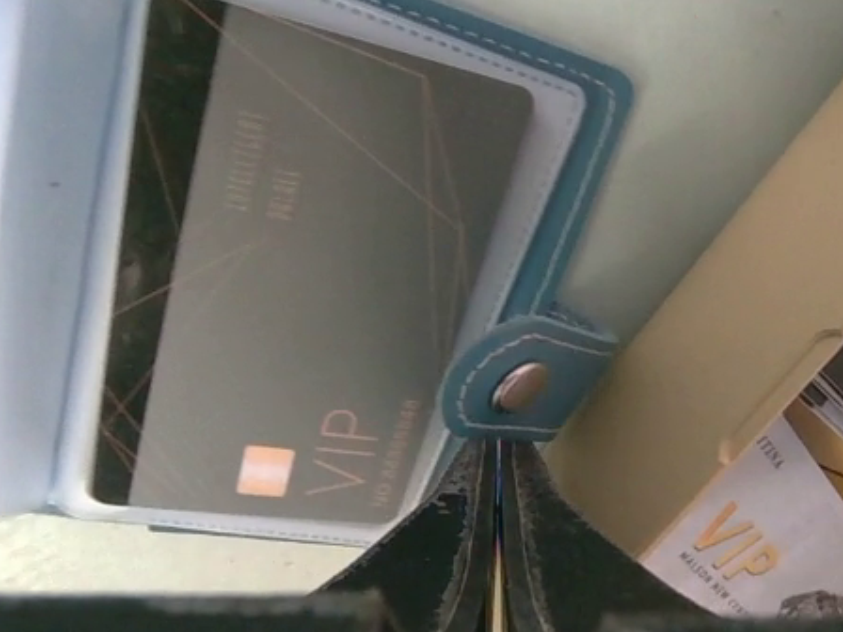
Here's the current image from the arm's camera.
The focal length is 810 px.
[request] Is the fingertip distance to the beige oval tray near 755,237 shorter than 4.4 inches? Return a boolean.
[reply] true
[request] Is the teal-blue card holder near 576,106 to the gripper's left or to its right?
[reply] right
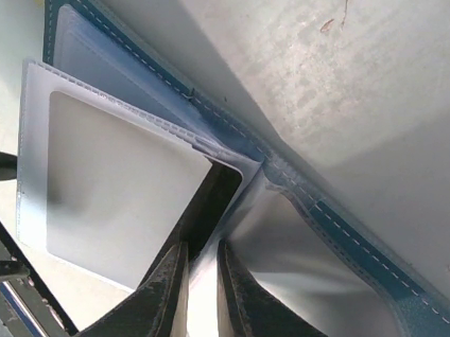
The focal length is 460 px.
[request] Is the fingertip distance to the dark credit card near 207,212 shorter than 0.4 inches? Return a boolean.
[reply] false
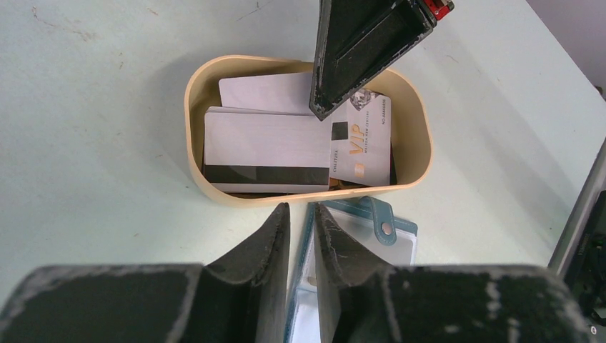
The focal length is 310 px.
[request] Is the fingertip distance to the credit cards near 266,146 shorter than 5 inches? Return a boolean.
[reply] true
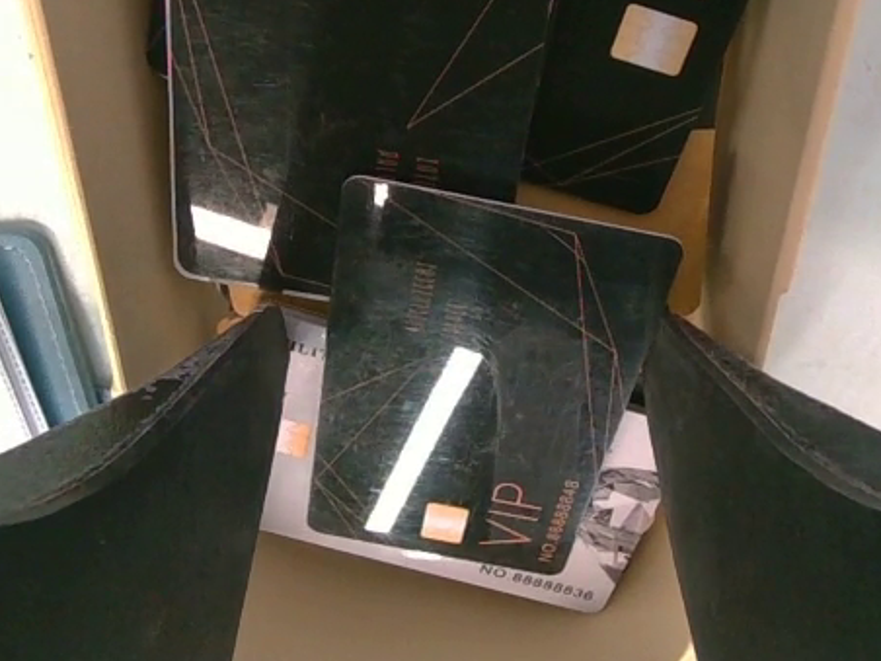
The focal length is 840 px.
[request] Is the fingertip distance to the beige tray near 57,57 shorter than 2.2 inches? Return a boolean.
[reply] false
